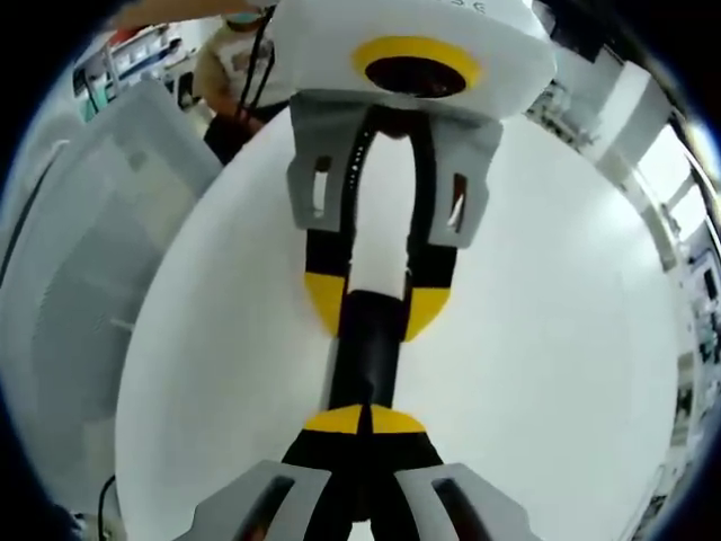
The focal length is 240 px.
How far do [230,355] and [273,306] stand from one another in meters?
0.048

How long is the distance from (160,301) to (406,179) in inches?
10.13

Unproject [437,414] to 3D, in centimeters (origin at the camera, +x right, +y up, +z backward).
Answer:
(5.1, -8.5, -14.0)

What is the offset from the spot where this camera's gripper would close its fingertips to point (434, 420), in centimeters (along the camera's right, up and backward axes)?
(3.7, -3.4, -1.1)

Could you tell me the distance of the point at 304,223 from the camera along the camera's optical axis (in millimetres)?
105

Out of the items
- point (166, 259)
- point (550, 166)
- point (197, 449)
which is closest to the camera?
point (197, 449)

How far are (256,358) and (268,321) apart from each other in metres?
0.027

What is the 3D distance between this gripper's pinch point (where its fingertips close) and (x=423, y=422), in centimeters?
4.6

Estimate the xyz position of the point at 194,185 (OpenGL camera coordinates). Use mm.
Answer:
(-197, 122, -209)

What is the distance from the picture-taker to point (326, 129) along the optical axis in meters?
0.081

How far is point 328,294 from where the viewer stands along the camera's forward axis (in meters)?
0.125

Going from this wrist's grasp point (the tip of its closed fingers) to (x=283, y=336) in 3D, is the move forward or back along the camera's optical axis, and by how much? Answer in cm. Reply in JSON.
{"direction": "forward", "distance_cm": 2.5}

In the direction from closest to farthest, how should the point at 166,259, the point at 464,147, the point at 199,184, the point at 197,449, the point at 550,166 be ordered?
the point at 464,147 → the point at 197,449 → the point at 166,259 → the point at 199,184 → the point at 550,166

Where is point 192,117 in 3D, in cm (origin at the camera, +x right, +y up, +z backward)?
(-64.2, 64.9, -54.6)

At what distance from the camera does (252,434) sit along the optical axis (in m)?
0.125

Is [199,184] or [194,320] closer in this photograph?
[194,320]

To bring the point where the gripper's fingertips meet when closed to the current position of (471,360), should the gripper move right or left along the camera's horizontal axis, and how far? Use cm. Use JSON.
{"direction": "right", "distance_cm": 6.9}

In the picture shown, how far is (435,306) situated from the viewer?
0.124 m

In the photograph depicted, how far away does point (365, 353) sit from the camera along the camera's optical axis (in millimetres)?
136

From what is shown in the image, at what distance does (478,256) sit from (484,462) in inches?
6.76

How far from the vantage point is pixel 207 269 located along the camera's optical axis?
0.165m

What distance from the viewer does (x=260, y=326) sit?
15.3 centimetres

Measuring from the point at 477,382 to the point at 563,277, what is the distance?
168 mm

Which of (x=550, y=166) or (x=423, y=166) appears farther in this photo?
(x=550, y=166)

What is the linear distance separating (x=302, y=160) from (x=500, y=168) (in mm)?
289

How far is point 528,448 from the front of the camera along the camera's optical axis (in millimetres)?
129
